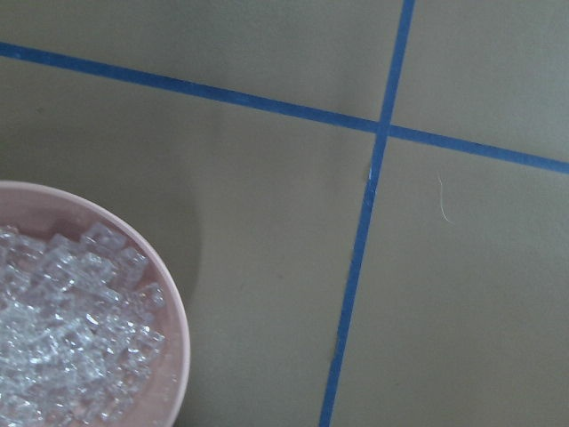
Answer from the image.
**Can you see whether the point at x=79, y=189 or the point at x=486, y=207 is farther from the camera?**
Of the pair the point at x=79, y=189 and the point at x=486, y=207, the one farther out is the point at x=486, y=207.

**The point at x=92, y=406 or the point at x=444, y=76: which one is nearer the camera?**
Depth-wise, of the point at x=92, y=406 and the point at x=444, y=76, the nearer is the point at x=92, y=406.

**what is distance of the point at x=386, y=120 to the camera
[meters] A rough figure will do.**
From the viewpoint of this photo, the point at x=386, y=120 is 0.35 metres away.

